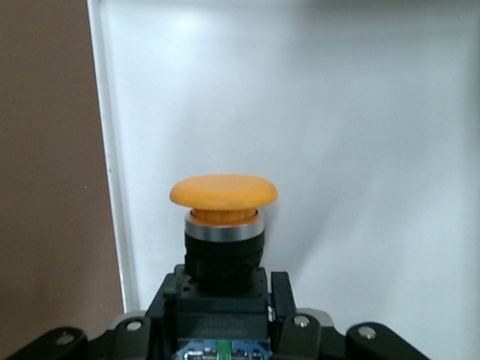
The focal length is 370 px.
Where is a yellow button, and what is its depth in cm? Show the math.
Location: (222, 198)
Opposite edges: (172, 201), (277, 196)
Apparent span = sqrt((277 - 172)^2 + (201 - 196)^2) = 105 px
Actual span ≈ 4.0 cm
Distance = focal length * actual span / apparent span = 370 * 4.0 / 105 = 14.1 cm
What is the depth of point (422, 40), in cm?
15.9
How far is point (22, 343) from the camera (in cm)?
41.1
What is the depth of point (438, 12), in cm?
15.8
